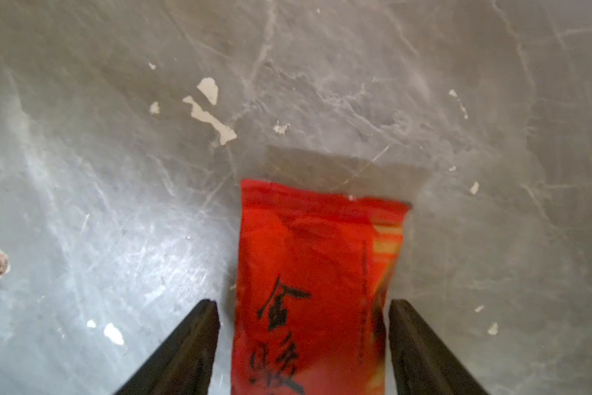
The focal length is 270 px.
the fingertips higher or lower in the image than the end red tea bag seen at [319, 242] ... lower
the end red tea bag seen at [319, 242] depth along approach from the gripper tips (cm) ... 0.5
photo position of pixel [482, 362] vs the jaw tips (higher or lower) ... lower
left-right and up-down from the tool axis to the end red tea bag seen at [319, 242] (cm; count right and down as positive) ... (0.6, -2.6)
